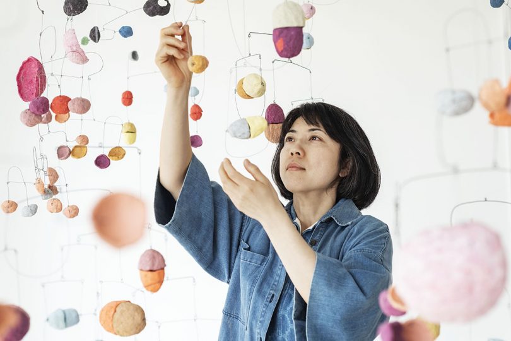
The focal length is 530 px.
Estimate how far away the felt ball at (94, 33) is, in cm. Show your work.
Opposite edges: (94, 26), (94, 42)
Actual span: about 2.8 cm
Span in pixels = 42 - 26 = 16 px
Depth = focal length * actual span / span in pixels = 530 * 2.8 / 16 = 92.8 cm
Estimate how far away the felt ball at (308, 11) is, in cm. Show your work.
Opposite edges: (305, 2), (310, 18)
Actual span: about 2.8 cm
Span in pixels = sqrt((310 - 305)^2 + (18 - 2)^2) = 17 px
Depth = focal length * actual span / span in pixels = 530 * 2.8 / 17 = 87.3 cm
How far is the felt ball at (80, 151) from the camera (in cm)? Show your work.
Opposite edges: (70, 152), (87, 151)
Actual span: about 2.9 cm
Span in pixels = sqrt((87 - 70)^2 + (152 - 151)^2) = 17 px
Depth = focal length * actual span / span in pixels = 530 * 2.9 / 17 = 90.4 cm
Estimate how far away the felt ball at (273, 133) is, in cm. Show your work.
Opposite edges: (273, 123), (273, 143)
Actual span: about 3.4 cm
Span in pixels = 143 - 123 = 20 px
Depth = focal length * actual span / span in pixels = 530 * 3.4 / 20 = 90.1 cm
